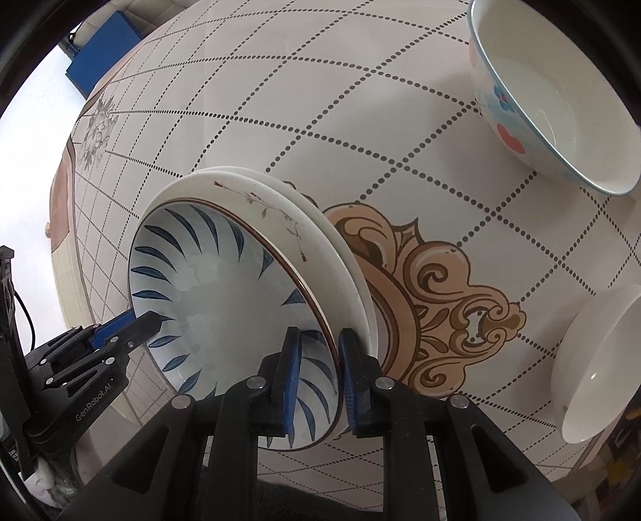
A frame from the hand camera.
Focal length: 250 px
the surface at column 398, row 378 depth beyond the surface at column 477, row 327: 2.4 cm
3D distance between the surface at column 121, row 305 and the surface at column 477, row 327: 39.2 cm
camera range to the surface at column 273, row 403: 7.1 cm
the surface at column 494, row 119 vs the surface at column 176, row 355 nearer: the surface at column 494, row 119
